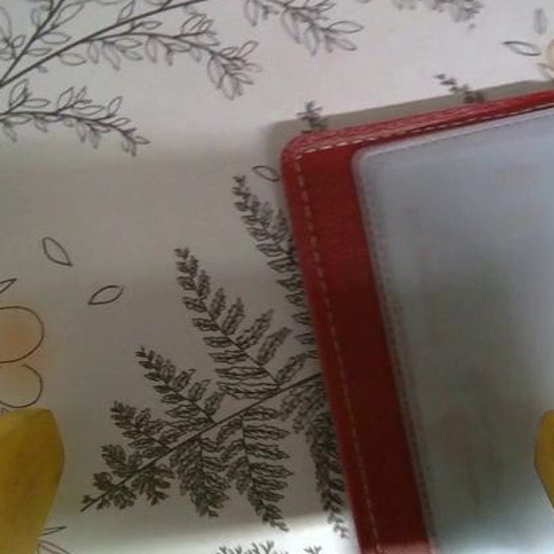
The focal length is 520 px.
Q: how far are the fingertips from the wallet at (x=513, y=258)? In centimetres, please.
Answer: ~5.3 cm.
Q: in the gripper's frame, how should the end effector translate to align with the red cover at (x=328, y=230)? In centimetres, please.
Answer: 0.2 cm to the right and 2.8 cm up.
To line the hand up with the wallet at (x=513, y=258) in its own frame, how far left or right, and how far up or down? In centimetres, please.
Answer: 4.1 cm to the right and 2.0 cm up.
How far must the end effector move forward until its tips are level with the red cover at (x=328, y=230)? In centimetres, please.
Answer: ~2.4 cm.
